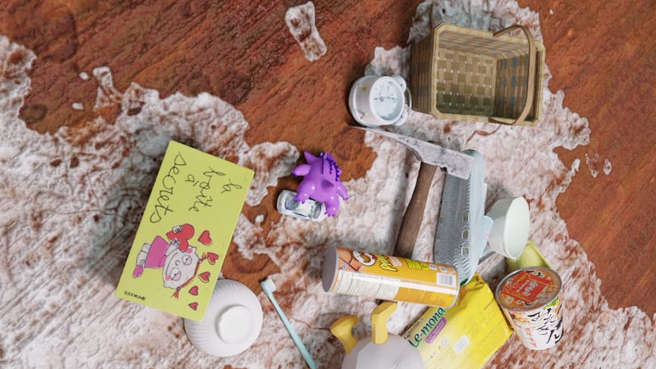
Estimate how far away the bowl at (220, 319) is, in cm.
103.6
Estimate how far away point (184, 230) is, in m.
0.914
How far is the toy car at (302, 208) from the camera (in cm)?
109.7
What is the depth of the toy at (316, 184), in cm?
108.7
